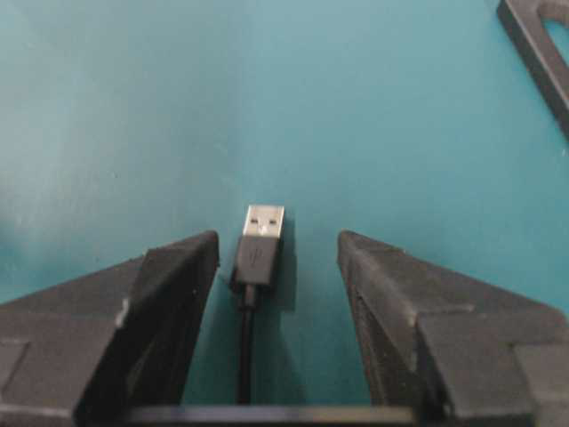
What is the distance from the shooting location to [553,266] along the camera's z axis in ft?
0.566

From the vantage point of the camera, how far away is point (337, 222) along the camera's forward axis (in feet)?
0.597

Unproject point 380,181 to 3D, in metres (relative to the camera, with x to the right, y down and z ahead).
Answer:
(0.033, -0.013, 0.190)

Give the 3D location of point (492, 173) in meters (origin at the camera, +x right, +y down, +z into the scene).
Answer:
(0.070, -0.016, 0.191)

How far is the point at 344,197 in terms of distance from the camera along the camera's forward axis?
0.187 m

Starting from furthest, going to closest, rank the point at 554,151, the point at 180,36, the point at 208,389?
the point at 180,36 → the point at 554,151 → the point at 208,389

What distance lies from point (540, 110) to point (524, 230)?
2.05 inches

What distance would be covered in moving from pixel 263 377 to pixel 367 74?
11.9 centimetres

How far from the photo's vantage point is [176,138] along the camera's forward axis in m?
0.201

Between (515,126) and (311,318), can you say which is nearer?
(311,318)

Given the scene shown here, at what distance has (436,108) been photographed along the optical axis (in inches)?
8.12

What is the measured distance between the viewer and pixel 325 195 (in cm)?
18.7

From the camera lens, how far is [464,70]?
215mm

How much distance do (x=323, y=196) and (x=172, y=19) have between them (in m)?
0.105

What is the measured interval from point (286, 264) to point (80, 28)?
0.136 m

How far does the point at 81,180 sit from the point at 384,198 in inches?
3.95

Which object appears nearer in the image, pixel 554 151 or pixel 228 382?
pixel 228 382

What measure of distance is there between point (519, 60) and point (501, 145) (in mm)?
43

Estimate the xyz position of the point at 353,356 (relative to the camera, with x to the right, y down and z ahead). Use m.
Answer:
(0.020, 0.037, 0.159)

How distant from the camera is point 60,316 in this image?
81 millimetres

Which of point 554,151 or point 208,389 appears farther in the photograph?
point 554,151

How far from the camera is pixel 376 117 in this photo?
0.204 metres

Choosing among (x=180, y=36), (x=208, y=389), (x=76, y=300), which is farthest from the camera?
(x=180, y=36)
